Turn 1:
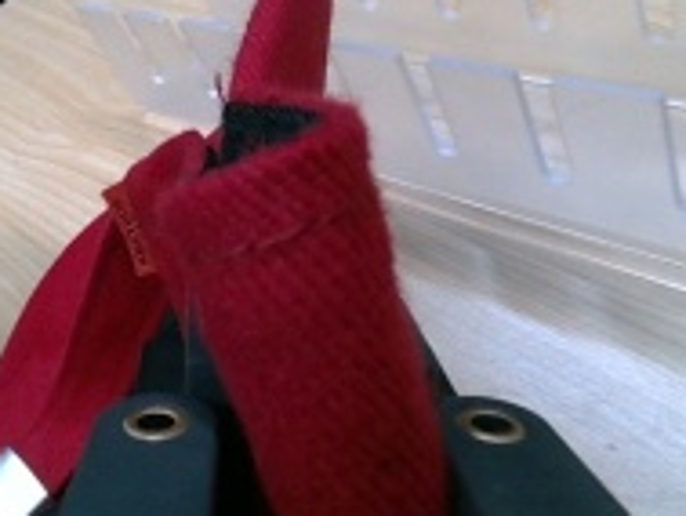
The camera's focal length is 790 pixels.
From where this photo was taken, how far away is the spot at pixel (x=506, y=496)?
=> approximately 71mm
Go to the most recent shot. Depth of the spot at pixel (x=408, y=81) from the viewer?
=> approximately 253mm
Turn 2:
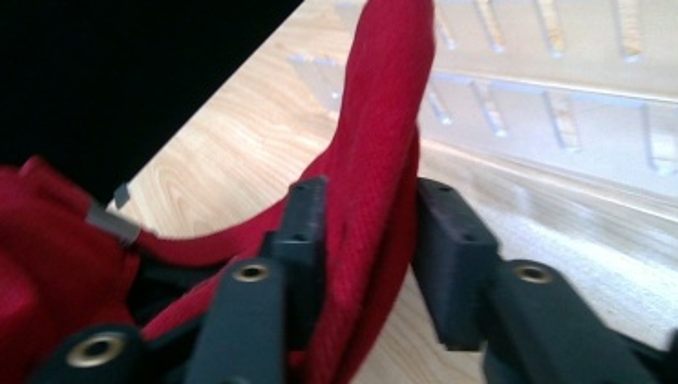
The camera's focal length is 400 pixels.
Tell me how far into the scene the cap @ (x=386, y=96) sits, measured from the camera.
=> approximately 81mm
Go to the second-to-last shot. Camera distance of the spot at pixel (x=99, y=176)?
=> approximately 375mm
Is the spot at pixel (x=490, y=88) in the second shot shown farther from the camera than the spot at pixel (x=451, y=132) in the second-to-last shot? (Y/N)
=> N
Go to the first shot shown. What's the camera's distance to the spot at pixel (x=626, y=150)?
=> approximately 223mm
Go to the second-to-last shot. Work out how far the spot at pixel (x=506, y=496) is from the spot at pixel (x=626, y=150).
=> approximately 171mm
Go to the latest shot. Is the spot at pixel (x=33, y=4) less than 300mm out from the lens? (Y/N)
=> N
